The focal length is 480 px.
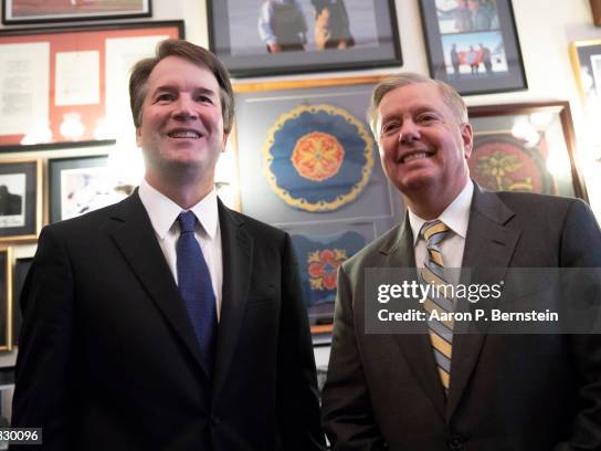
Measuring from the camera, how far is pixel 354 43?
102 inches

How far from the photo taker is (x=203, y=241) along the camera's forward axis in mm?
1285

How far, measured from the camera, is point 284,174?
7.80ft

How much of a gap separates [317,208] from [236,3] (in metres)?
1.21

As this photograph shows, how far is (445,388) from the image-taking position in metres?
1.13

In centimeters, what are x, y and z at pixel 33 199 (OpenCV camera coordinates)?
(-126, -12, 230)

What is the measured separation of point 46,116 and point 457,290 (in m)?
2.18

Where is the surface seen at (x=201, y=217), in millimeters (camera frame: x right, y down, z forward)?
(-264, -22, 1291)

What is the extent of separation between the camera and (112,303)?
1.09 meters

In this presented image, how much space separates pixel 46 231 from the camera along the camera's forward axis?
45.0 inches

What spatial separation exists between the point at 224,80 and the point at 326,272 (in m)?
1.11

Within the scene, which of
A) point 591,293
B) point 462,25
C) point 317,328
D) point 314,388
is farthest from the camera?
point 462,25

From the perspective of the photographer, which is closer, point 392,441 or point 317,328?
point 392,441

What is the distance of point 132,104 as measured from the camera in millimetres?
1417

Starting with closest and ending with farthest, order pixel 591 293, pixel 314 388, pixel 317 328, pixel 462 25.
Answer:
pixel 591 293 → pixel 314 388 → pixel 317 328 → pixel 462 25

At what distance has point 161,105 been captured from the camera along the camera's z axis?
1.30 m

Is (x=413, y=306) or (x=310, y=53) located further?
(x=310, y=53)

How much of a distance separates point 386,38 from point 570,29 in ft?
3.39

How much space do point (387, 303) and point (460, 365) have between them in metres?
0.26

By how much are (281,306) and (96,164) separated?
147cm

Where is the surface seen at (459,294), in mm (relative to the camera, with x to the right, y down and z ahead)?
(388, 169, 1181)

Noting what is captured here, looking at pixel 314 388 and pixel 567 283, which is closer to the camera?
pixel 567 283

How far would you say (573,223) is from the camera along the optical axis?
3.73 ft
